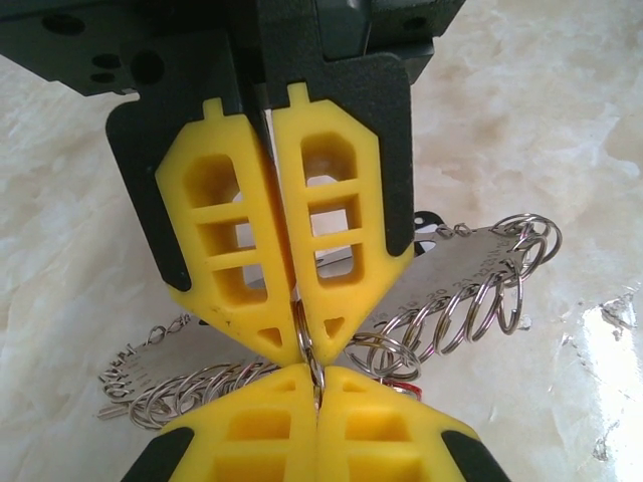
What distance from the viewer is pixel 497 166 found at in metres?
0.239

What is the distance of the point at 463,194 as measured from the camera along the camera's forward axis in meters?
0.232

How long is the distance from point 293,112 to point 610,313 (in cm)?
18.5

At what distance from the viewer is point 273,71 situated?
6.9cm

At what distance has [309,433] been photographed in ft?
0.209

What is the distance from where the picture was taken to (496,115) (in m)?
0.263

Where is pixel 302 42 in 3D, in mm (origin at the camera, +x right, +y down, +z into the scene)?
(-2, -35, 67)

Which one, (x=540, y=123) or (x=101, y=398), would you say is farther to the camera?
(x=540, y=123)

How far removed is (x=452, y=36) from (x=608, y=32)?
109 millimetres

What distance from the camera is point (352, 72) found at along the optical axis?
0.229ft

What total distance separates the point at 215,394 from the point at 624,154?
0.256 metres

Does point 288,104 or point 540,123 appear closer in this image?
point 288,104

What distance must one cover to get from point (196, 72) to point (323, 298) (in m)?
0.051

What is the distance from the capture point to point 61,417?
0.668 ft

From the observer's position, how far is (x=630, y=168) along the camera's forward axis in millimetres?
220

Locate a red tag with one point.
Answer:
(403,388)

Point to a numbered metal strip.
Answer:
[457, 263]

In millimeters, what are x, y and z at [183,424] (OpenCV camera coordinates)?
(-22, 30, 66)
